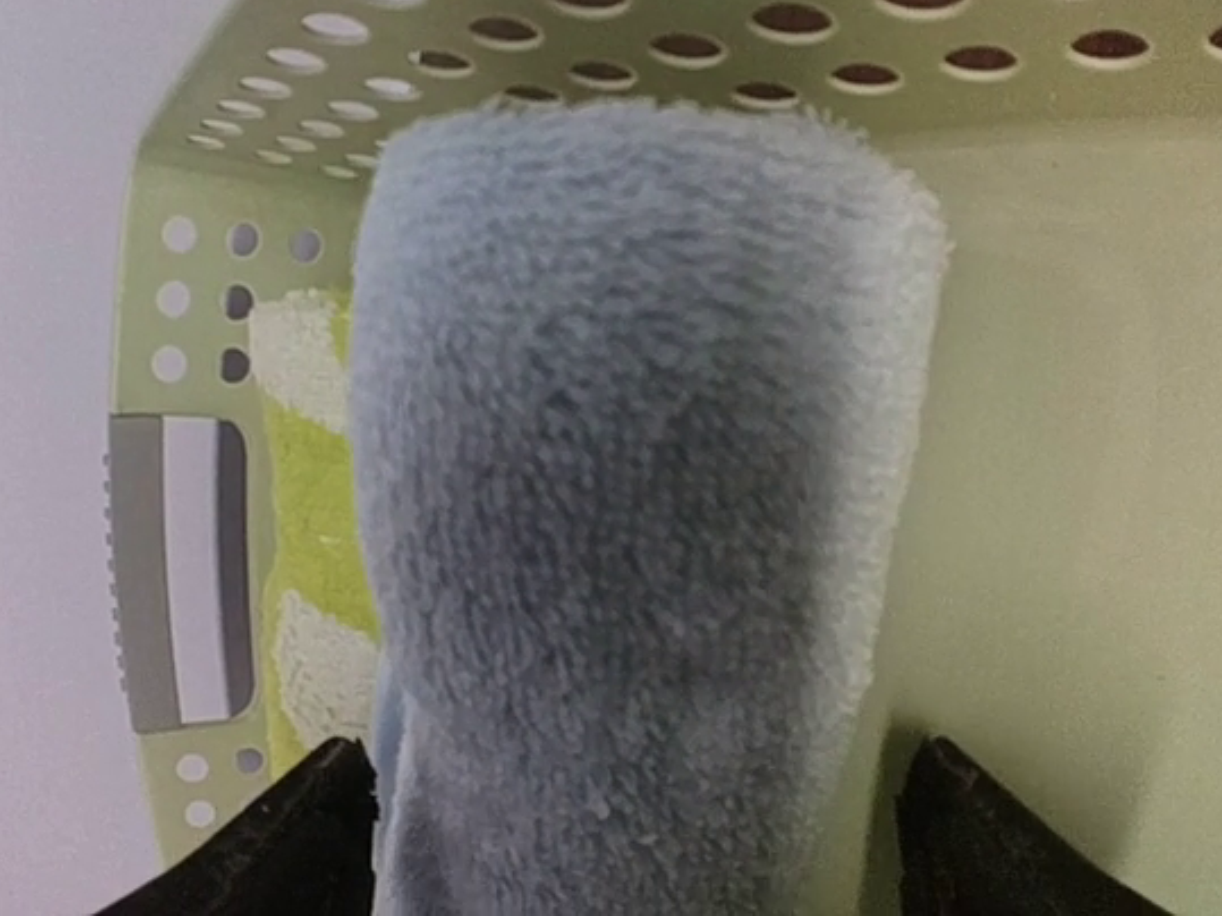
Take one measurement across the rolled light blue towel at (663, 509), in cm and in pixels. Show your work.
Physical span ≈ 5.9 cm
Opposite edges: (357, 509), (898, 509)
Span in pixels = 898 − 357 = 541 px
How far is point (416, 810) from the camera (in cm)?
8.4
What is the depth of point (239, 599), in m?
0.16
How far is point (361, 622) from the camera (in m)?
0.12
